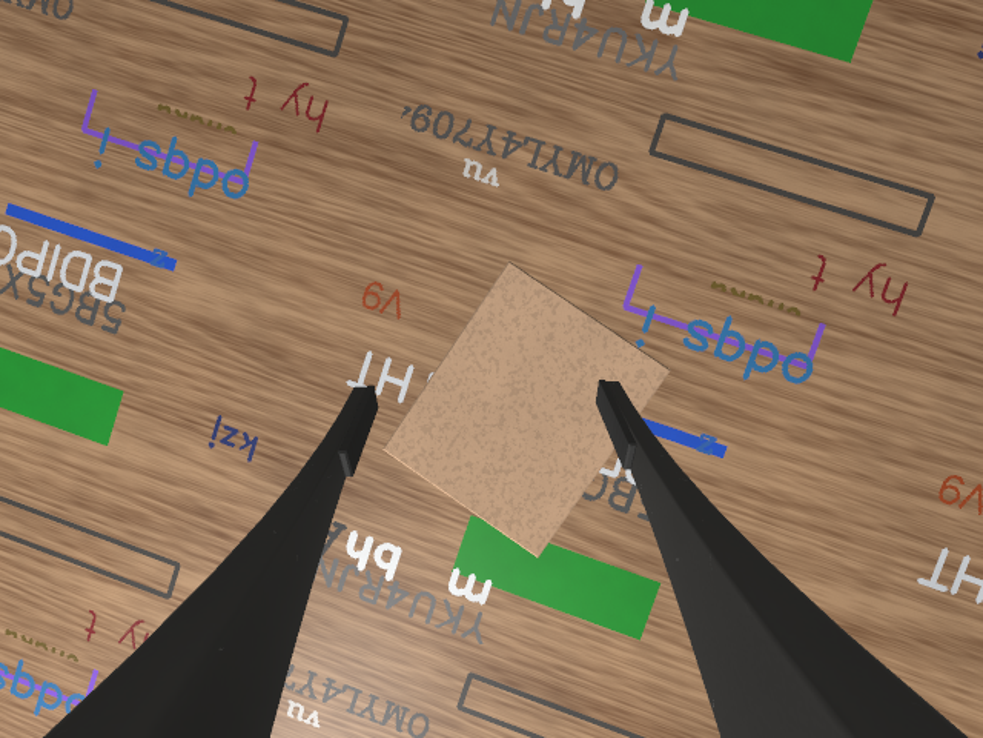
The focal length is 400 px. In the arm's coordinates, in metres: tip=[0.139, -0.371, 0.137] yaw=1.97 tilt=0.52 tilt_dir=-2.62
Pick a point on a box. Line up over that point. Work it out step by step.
Box: at (521, 409)
Spot straight below the gripper: (493, 385)
Gap right in the image ≈ 0.012 m
Gap up in the image ≈ -0.010 m
Image right, in the arm's axes = (cos(yaw), sin(yaw)) = (cos(1.97), sin(1.97)) = (-0.389, 0.921)
Image up, in the arm's axes = (-sin(yaw), cos(yaw)) = (-0.921, -0.389)
Move = gap right * image right + gap up * image up = 0.012 * (-0.389, 0.921) + (-0.010) * (-0.921, -0.389) = (0.005, 0.015) m
Target = tip + move = (0.139, -0.371) + (0.005, 0.015) = (0.144, -0.356) m
Length of the move = sqrt(0.005^2 + 0.015^2) = 0.016 m
Lined up to begin with (within 0.02 m)? 0.016 < 0.02, so yes
